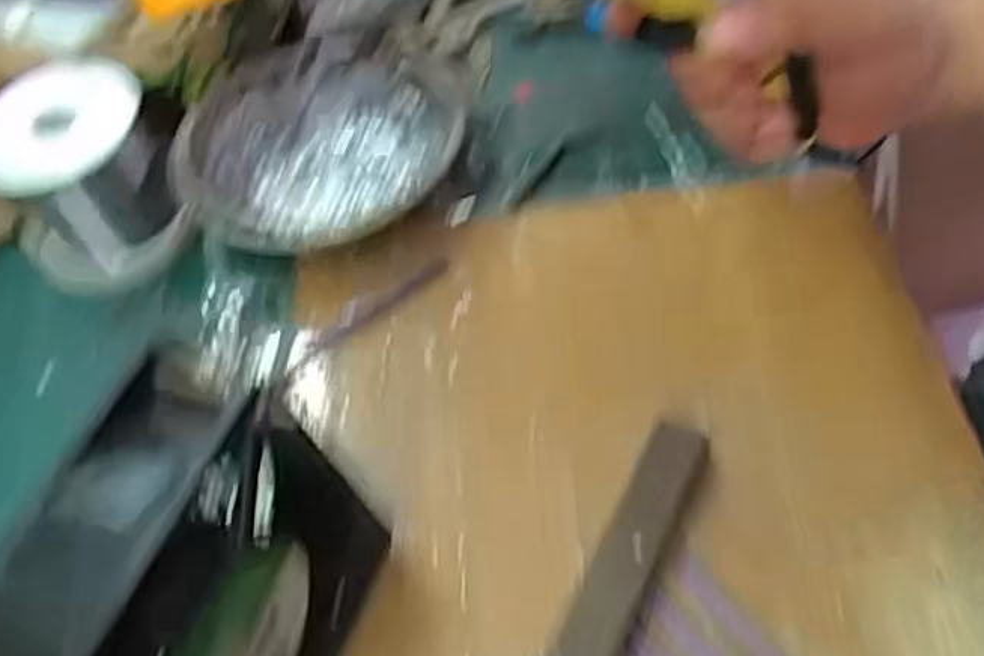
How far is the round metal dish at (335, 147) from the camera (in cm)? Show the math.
Opposite edges: (171, 149), (461, 147)
Real size ≈ 13.5 cm
Size in the image = √((461 - 171)² + (149 - 147)²) = 290 px
Focal length ≈ 900 px
Distance = focal length · real size / size in the image = 900 · 13.5 / 290 = 41.9 cm
